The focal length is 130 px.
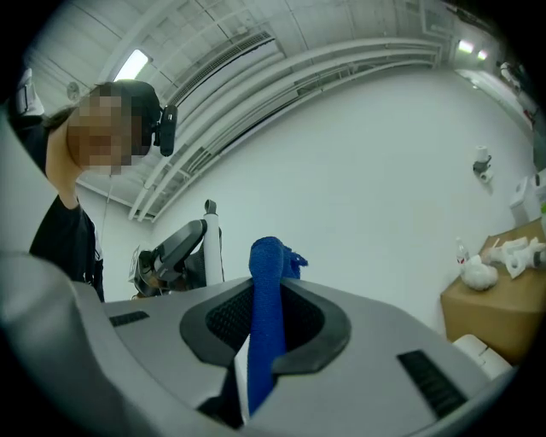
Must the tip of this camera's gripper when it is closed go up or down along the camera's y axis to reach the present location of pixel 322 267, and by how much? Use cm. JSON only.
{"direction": "down", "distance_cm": 23.4}

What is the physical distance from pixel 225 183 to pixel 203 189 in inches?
16.01

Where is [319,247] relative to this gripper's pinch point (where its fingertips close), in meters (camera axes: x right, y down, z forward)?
(0.288, 0.133, 0.583)

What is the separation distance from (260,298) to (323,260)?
668mm

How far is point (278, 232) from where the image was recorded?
843mm

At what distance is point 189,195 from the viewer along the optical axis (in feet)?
5.362

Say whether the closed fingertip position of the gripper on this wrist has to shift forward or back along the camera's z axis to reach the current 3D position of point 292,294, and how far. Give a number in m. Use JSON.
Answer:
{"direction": "back", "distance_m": 0.024}

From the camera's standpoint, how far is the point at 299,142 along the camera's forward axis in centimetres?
102.4

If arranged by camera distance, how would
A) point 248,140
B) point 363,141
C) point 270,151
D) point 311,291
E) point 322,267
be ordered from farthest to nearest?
1. point 248,140
2. point 270,151
3. point 363,141
4. point 322,267
5. point 311,291

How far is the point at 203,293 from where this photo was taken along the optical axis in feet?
0.234

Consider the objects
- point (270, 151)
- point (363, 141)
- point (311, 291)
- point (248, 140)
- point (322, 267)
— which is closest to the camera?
point (311, 291)

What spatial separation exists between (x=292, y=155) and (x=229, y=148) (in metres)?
0.805

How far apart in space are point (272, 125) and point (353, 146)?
927mm

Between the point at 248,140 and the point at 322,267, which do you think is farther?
the point at 248,140

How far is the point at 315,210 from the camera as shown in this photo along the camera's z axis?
0.776 metres

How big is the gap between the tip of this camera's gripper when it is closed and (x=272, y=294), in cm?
2.0

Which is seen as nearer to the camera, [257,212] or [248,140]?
[257,212]

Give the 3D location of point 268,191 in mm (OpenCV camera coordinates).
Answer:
(-12, -185, 997)

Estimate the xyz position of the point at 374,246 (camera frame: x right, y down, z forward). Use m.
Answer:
(0.548, 0.162, 0.552)

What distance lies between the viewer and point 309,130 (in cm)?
102.5

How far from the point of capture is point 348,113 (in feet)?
2.914

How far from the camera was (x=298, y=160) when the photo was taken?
96.5cm

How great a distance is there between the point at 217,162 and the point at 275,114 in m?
0.908

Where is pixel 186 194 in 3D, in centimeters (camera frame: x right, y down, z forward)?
(-124.0, -31.3, 170.7)

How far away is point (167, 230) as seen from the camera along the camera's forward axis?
1.678 metres

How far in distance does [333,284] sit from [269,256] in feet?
2.220

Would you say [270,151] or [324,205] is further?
[270,151]
